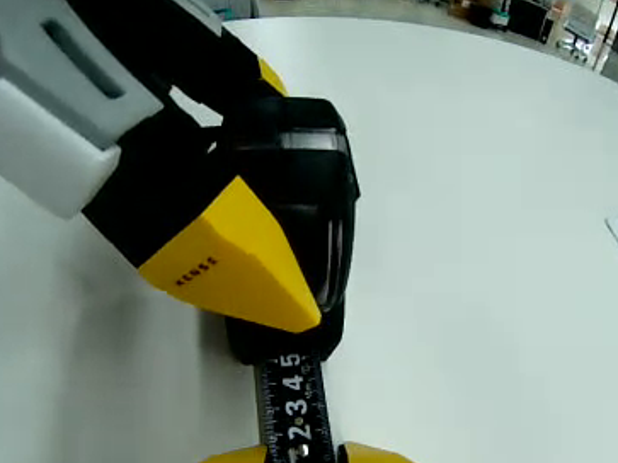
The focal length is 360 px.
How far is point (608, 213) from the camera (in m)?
0.22
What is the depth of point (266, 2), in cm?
301.5
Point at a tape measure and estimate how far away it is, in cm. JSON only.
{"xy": [293, 416], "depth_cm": 11.4}
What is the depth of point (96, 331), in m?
0.15
